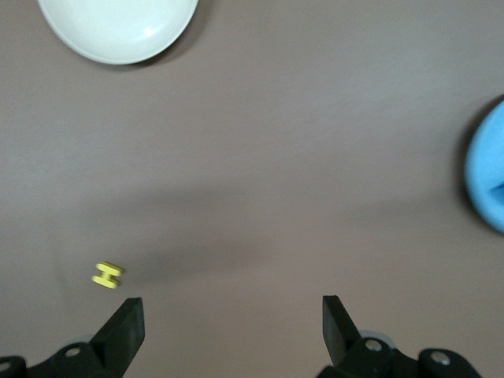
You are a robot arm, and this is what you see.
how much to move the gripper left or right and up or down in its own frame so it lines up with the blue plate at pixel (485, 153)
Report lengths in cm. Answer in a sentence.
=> It's 30.7 centimeters to the right and 8.1 centimeters up in the gripper's frame.
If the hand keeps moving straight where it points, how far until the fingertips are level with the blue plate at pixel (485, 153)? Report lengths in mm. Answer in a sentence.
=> Moving straight along its axis, the tool tip reaches the level of the blue plate at pixel (485, 153) after 226 millimeters.
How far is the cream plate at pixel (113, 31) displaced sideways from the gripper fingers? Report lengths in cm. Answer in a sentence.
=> In the left-right direction, the cream plate at pixel (113, 31) is displaced from the claw by 16.5 centimeters to the left.
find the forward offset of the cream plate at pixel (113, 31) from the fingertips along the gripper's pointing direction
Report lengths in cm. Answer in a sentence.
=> The gripper's remaining advance to be level with the cream plate at pixel (113, 31) is 24.9 centimeters.
